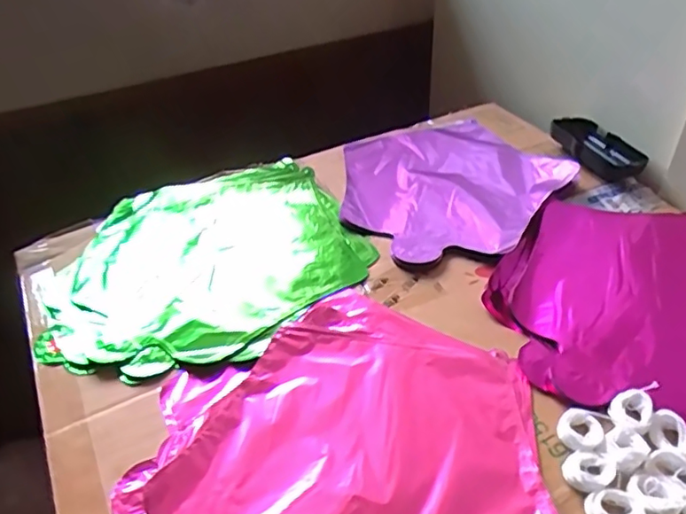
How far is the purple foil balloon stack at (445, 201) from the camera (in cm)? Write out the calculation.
Edge pixels: (340, 205), (577, 174)
Actual size: about 24.6 cm
Size in the image = sqrt((577 - 340)^2 + (205 - 174)^2) = 239 px
Focal length: about 580 px
Depth = focal length * actual size / size in the image = 580 * 24.6 / 239 = 59.7 cm
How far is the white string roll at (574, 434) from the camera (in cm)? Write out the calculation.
Edge pixels: (556, 430), (603, 430)
Actual size: about 3.0 cm
Size in the image = 603 - 556 = 47 px
Depth = focal length * actual size / size in the image = 580 * 3.0 / 47 = 37.0 cm
